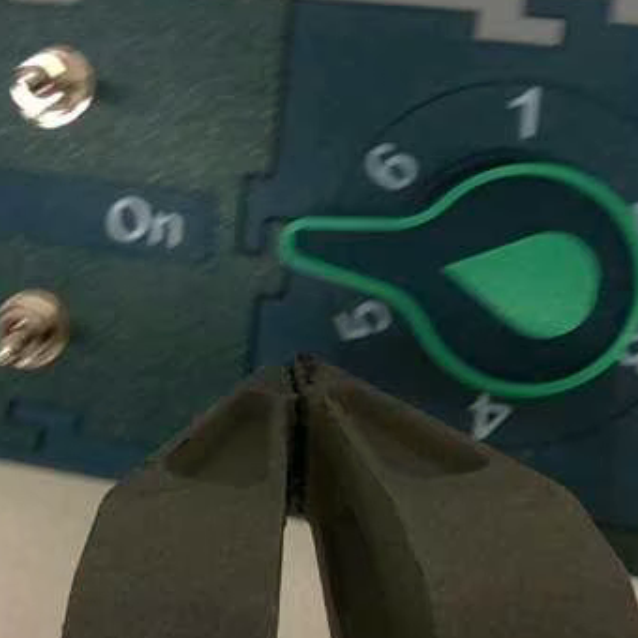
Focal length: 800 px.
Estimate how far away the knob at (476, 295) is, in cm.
14.3
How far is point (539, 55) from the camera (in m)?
0.156
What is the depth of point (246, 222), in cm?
16.8
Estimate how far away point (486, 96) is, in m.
0.158
